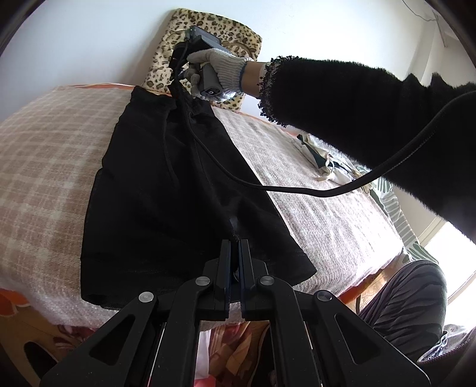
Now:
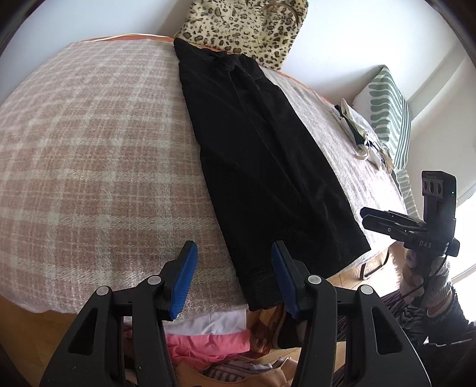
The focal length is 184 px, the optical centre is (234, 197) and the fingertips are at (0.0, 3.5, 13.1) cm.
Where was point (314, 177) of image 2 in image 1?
[227, 190]
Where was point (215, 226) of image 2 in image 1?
[83, 222]
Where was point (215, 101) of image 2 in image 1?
[137, 132]
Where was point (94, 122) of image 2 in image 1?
[44, 147]
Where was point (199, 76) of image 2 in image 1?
[134, 113]
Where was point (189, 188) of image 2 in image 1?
[82, 193]
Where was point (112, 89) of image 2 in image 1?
[67, 125]
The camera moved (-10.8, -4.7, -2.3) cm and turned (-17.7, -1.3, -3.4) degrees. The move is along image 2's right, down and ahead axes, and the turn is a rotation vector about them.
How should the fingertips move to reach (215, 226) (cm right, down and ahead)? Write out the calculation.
In image 1: (83, 222)
Lens distortion: too large to triangulate
Estimated depth ~ 14.7 cm
Right of the camera = (x - centre x) * depth / focal length = (215 - 234) * 14.7 / 184 = -1.5 cm
Down from the camera = (y - centre y) * depth / focal length = (226 - 197) * 14.7 / 184 = 2.3 cm
From the fingertips = (right, down, depth) - fingertips = (-1.5, 2.3, 14.7) - (0.0, 3.5, 13.1) = (-1.5, -1.2, 1.6) cm
Would the fingertips close on that exact spot? no
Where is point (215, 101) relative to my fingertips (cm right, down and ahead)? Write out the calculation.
In image 1: (137, 132)
Lens distortion: too large to triangulate
Estimated depth ~ 22.2 cm
Right of the camera ~ -2.5 cm
Down from the camera ~ -12.9 cm
From the fingertips = (right, down, depth) - fingertips = (-2.5, -12.9, 22.2) - (0.0, 3.5, 13.1) = (-2.5, -16.4, 9.1) cm
Would the fingertips close on that exact spot? no
